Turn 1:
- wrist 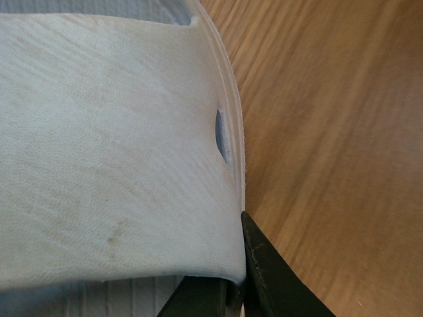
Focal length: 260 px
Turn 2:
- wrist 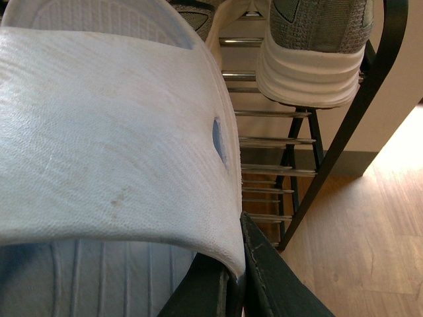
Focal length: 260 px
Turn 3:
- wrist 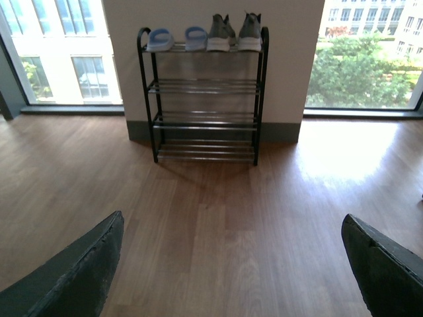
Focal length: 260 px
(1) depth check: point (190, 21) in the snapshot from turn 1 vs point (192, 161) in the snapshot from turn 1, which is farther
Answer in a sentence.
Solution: Point (190, 21) in the snapshot from turn 1 is farther.
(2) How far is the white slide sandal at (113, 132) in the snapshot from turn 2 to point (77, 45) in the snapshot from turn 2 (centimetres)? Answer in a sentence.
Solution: The distance is about 3.0 centimetres.
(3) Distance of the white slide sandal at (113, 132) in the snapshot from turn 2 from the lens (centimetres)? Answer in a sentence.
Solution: It's about 6.2 centimetres away.
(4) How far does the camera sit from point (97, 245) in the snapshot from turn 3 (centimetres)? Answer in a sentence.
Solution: I'd say 7.9 centimetres.
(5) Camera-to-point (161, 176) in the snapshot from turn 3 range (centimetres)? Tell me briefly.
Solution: Somewhere near 122.7 centimetres.
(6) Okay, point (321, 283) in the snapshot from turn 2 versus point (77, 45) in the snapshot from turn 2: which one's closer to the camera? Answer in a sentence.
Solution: The nearer one is point (77, 45) in the snapshot from turn 2.
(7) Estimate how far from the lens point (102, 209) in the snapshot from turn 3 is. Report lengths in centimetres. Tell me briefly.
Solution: Depth: 103.1 centimetres.
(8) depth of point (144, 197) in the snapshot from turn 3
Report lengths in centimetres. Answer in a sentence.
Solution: It's 109.2 centimetres away.
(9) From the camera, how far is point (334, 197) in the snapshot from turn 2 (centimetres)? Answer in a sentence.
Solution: It's about 71.7 centimetres away.
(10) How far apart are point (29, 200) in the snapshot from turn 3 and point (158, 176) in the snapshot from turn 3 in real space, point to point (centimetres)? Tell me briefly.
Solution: Approximately 53.0 centimetres.
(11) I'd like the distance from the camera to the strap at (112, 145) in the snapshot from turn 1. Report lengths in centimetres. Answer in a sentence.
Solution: It's roughly 6.1 centimetres from the lens.
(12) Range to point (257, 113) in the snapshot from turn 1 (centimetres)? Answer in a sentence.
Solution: Its depth is about 14.0 centimetres.
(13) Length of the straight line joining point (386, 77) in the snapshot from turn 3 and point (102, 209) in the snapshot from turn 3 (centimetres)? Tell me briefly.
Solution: Estimated: 182.3 centimetres.
